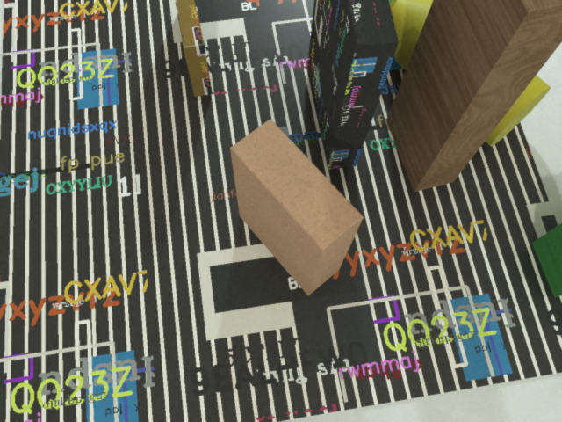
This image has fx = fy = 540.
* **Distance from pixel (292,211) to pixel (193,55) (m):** 0.181
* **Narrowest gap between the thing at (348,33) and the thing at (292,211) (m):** 0.051
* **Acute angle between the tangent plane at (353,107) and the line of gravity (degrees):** 0
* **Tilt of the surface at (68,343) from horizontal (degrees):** 0
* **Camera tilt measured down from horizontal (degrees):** 69
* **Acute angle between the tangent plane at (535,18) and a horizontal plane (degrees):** 90
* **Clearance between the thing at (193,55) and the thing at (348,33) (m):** 0.090
